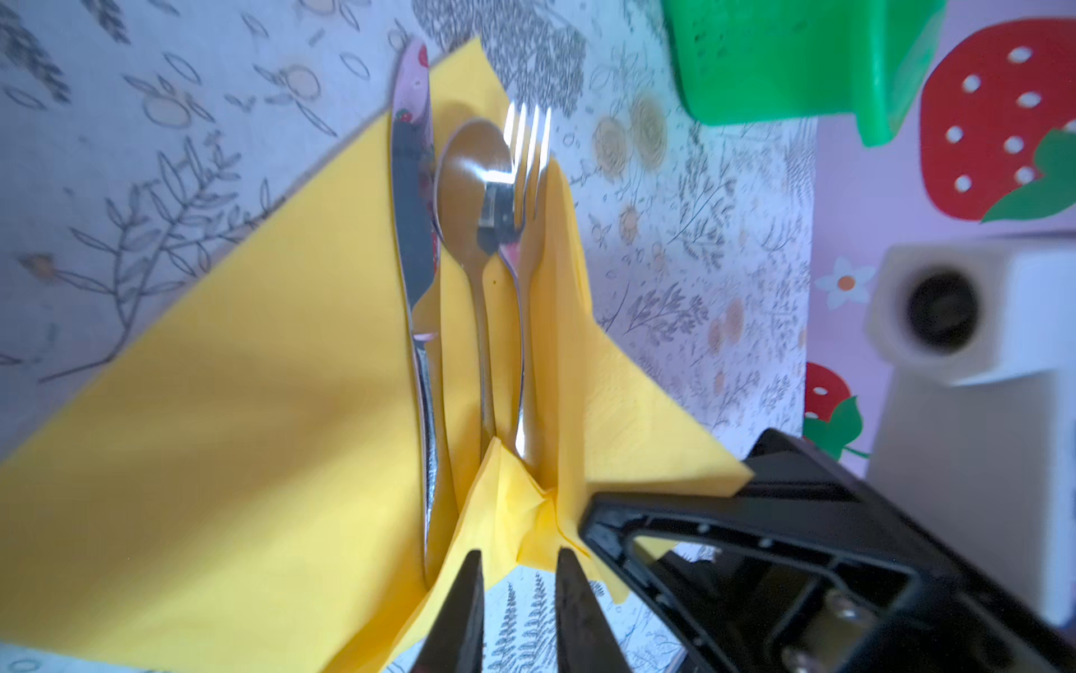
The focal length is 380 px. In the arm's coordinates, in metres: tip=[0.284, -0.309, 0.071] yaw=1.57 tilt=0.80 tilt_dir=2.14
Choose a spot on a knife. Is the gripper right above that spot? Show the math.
Knife: at (412, 118)
Spot straight below the gripper: (411, 491)
Error right in the picture ≈ 0.001 m
Error up in the picture ≈ 0.123 m
Picture right, in the arm's axes = (cos(yaw), sin(yaw)) = (cos(1.57), sin(1.57)) = (0.001, 1.000)
Picture up, in the arm's axes = (-sin(yaw), cos(yaw)) = (-1.000, 0.001)
Move = error right × picture right + error up × picture up = 0.001 × (0.001, 1.000) + 0.123 × (-1.000, 0.001) = (-0.123, 0.001) m
Target = tip + move = (0.284, -0.309) + (-0.123, 0.001) = (0.161, -0.308) m
Distance to move = √((-0.123)² + 0.001²) = 0.123 m
Lined up (within 0.02 m)? 0.123 ≥ 0.02, so no
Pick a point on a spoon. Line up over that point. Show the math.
Spoon: at (472, 183)
Spot straight below the gripper: (411, 491)
Error right in the picture ≈ 0.022 m
Error up in the picture ≈ 0.106 m
Picture right, in the arm's axes = (cos(yaw), sin(yaw)) = (cos(1.57), sin(1.57)) = (0.001, 1.000)
Picture up, in the arm's axes = (-sin(yaw), cos(yaw)) = (-1.000, 0.001)
Move = error right × picture right + error up × picture up = 0.022 × (0.001, 1.000) + 0.106 × (-1.000, 0.001) = (-0.106, 0.022) m
Target = tip + move = (0.284, -0.309) + (-0.106, 0.022) = (0.178, -0.287) m
Distance to move = √((-0.106)² + 0.022²) = 0.108 m
Lined up before the move (within 0.02 m)? 0.108 ≥ 0.02, so no
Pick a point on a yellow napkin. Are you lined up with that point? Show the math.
Yellow napkin: at (210, 501)
Spot straight below the gripper: (411, 491)
Error right in the picture ≈ -0.057 m
Error up in the picture ≈ 0.013 m, ignoring height (the point only appears below the landing spot because of the viewpoint)
Picture right, in the arm's axes = (cos(yaw), sin(yaw)) = (cos(1.57), sin(1.57)) = (0.001, 1.000)
Picture up, in the arm's axes = (-sin(yaw), cos(yaw)) = (-1.000, 0.001)
Move = error right × picture right + error up × picture up = -0.057 × (0.001, 1.000) + 0.013 × (-1.000, 0.001) = (-0.013, -0.057) m
Target = tip + move = (0.284, -0.309) + (-0.013, -0.057) = (0.271, -0.366) m
Distance to move = √((-0.013)² + (-0.057)²) = 0.058 m
Lined up (within 0.02 m)? 0.058 ≥ 0.02, so no
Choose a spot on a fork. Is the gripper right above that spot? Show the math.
Fork: at (524, 241)
Spot straight below the gripper: (411, 491)
Error right in the picture ≈ 0.051 m
Error up in the picture ≈ 0.090 m
Picture right, in the arm's axes = (cos(yaw), sin(yaw)) = (cos(1.57), sin(1.57)) = (0.001, 1.000)
Picture up, in the arm's axes = (-sin(yaw), cos(yaw)) = (-1.000, 0.001)
Move = error right × picture right + error up × picture up = 0.051 × (0.001, 1.000) + 0.090 × (-1.000, 0.001) = (-0.090, 0.051) m
Target = tip + move = (0.284, -0.309) + (-0.090, 0.051) = (0.194, -0.258) m
Distance to move = √((-0.090)² + 0.051²) = 0.103 m
Lined up (within 0.02 m)? 0.103 ≥ 0.02, so no
